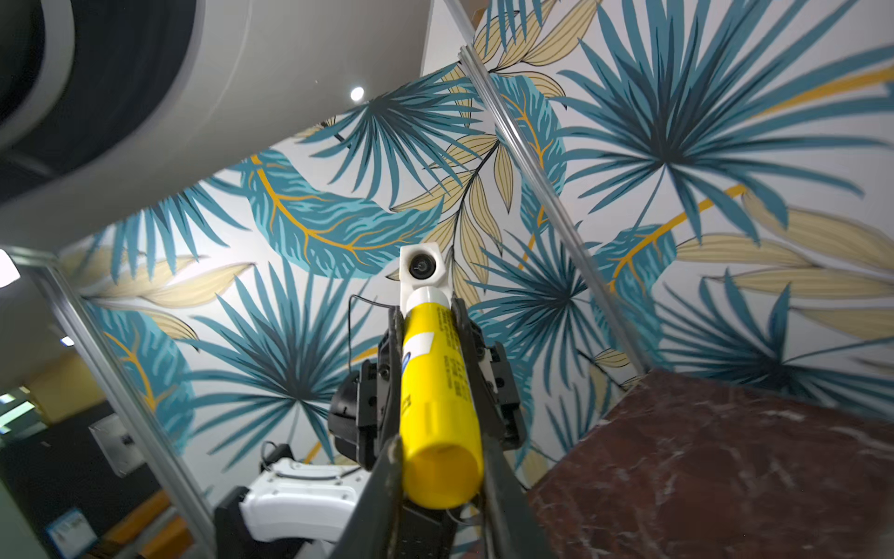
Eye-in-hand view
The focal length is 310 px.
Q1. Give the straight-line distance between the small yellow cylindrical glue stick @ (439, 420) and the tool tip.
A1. 14 mm, roughly.

